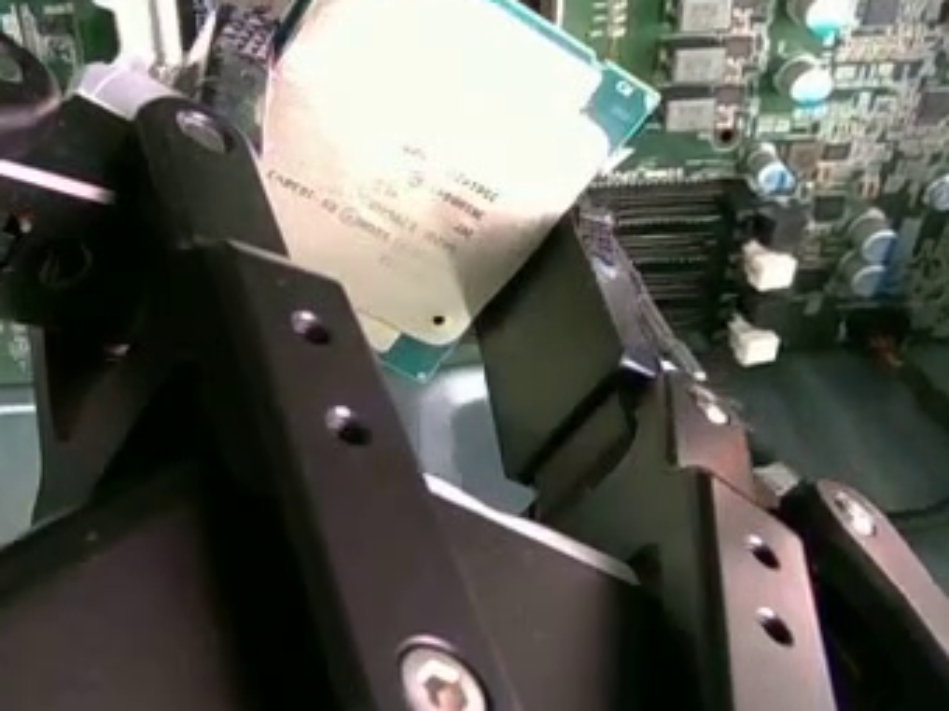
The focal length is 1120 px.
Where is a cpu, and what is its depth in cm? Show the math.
Position in the image: (426, 152)
Edges: (270, 61), (538, 239)
Apparent span = √((538 - 270)² + (239 - 61)²) = 322 px
Physical span ≈ 4.4 cm
Distance from the camera = focal length · physical span / apparent span = 1120 · 4.4 / 322 = 15.3 cm
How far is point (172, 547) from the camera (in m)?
0.07
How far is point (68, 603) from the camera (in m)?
0.07
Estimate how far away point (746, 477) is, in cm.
11.6
